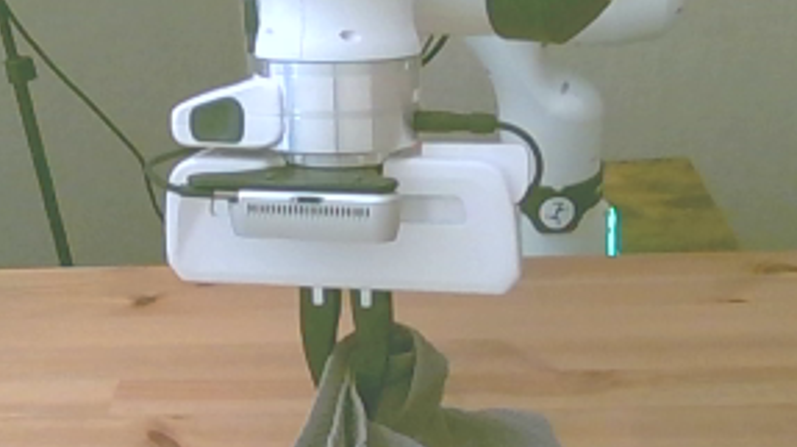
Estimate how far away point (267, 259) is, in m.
0.60
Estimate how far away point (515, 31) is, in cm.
59.1
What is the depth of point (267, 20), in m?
0.54
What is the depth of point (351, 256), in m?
0.59
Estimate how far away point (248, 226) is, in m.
0.60
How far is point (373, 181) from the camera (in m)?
0.57
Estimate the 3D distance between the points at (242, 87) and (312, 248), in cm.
9.5
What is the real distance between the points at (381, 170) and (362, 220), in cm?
3.0
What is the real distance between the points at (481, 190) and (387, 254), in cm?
6.3
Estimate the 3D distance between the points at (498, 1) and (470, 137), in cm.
7.5
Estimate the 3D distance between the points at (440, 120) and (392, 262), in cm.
8.0
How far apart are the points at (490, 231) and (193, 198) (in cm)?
16.6
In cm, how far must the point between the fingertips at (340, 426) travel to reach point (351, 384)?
3.6
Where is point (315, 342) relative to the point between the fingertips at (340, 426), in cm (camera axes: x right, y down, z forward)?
-1.3, -5.0, -2.9
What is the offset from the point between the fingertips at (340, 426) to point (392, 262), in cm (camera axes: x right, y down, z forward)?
3.2, -9.4, -6.3
